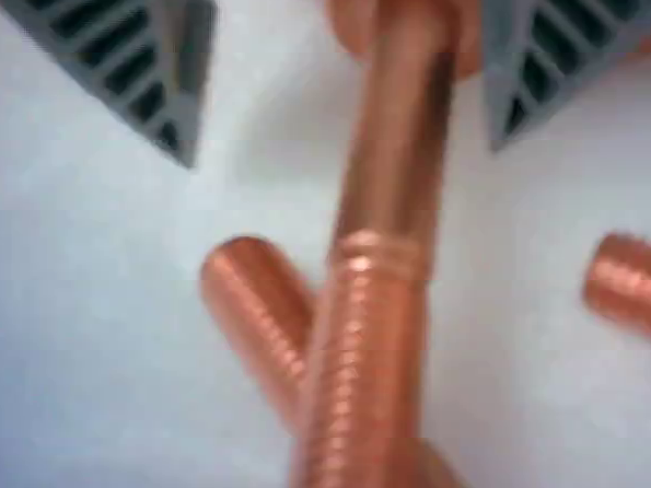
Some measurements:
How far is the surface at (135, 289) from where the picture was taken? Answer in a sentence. From the viewpoint of this photo, the surface at (135, 289) is 14.5 cm away.
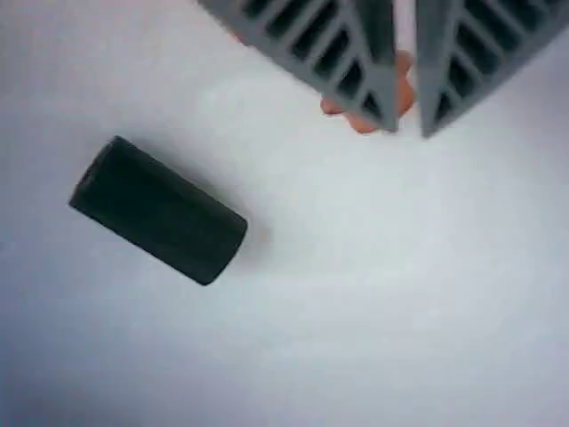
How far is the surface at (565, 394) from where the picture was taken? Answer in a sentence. From the viewpoint of this photo, the surface at (565, 394) is 14.6 cm away.
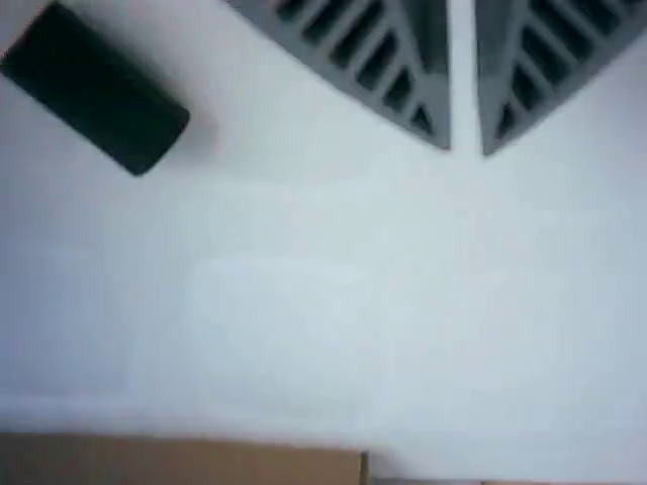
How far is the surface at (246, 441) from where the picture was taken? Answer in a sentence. From the viewpoint of this photo, the surface at (246, 441) is 17.1 cm away.
